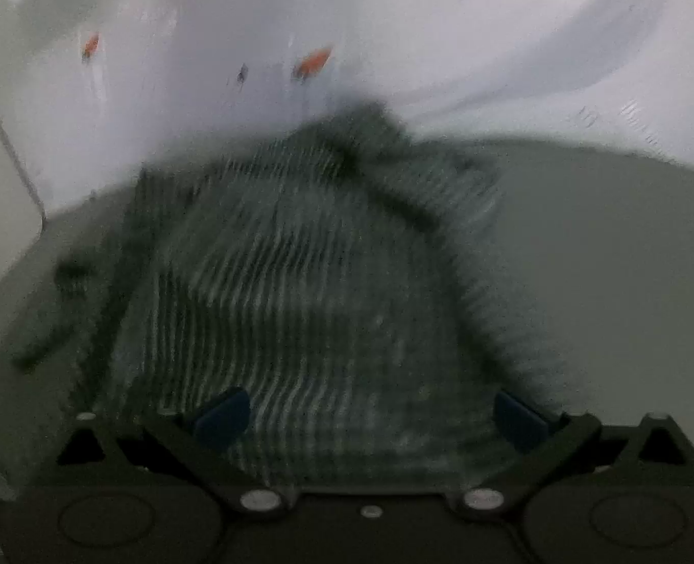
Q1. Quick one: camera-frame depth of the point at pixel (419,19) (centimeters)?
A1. About 42 centimeters

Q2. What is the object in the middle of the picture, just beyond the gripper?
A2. A striped shirt

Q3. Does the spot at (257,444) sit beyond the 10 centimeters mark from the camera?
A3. Yes

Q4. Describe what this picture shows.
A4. A blurry view past a dark two-fingered gripper shows a dark striped garment lying on a grey surface, with a whitish backdrop bearing small orange marks behind it.

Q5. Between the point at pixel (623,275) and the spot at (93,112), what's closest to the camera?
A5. The point at pixel (623,275)

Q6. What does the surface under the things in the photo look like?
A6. A plain grey surface

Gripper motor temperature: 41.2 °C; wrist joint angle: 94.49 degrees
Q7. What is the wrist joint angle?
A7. 94.49 degrees

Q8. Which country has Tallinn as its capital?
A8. Estonia

